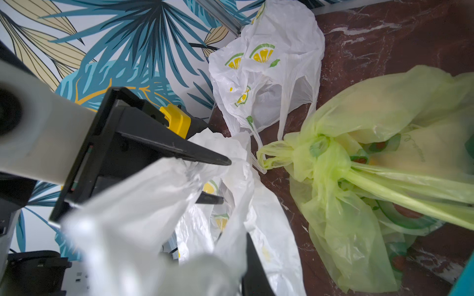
If the gripper must move toward the knot at (318, 148), should it shift left or right in this view? Answer: Right.
To push the yellow-green bag at (359, 128) off the farther of the photo's left and right edges, which side of it do I poke, left or right? Answer: Right.
